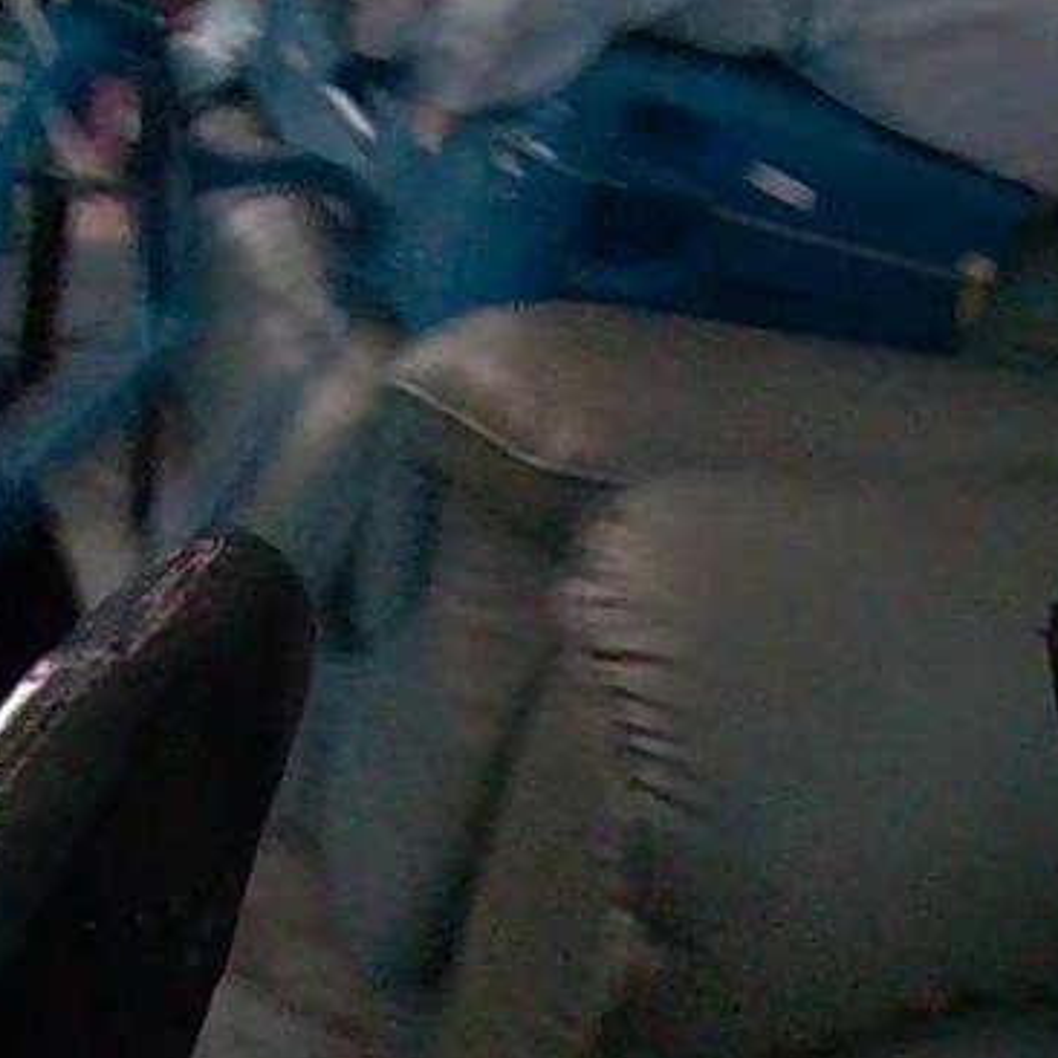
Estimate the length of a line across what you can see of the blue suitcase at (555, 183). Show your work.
Physical size ≈ 63.4 cm
Opposite edges: (258, 69), (957, 338)
Apparent size = √((957 - 258)² + (338 - 69)²) = 749 px
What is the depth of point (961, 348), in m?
0.906
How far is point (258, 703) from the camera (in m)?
0.086
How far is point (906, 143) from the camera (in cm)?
79.5
